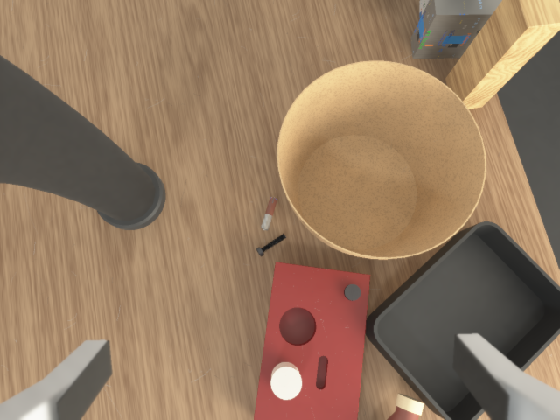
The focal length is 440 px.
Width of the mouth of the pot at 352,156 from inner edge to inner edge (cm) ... 21.4
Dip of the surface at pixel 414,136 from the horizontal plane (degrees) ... 77
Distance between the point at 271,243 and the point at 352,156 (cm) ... 16.5
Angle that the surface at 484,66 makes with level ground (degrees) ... 90
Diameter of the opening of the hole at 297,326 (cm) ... 4.4
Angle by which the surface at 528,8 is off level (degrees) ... 1
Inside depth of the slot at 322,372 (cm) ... 1.2
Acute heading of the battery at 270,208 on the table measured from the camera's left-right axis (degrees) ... 73
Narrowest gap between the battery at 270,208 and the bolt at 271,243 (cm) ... 1.4
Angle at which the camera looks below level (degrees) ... 77
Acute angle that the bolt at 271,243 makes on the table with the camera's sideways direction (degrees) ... 34
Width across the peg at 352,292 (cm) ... 1.9
